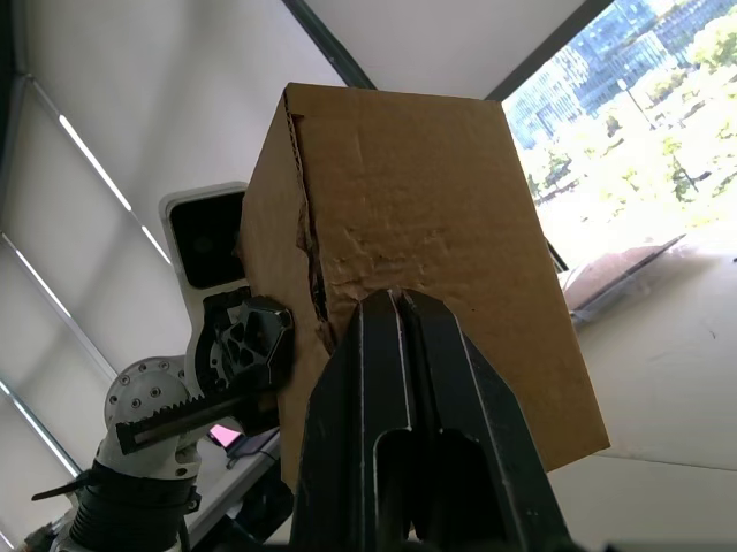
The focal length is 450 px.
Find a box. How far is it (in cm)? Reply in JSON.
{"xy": [380, 190], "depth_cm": 11.2}
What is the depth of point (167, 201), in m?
0.188
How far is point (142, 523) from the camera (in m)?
0.241
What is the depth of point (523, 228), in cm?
12.7
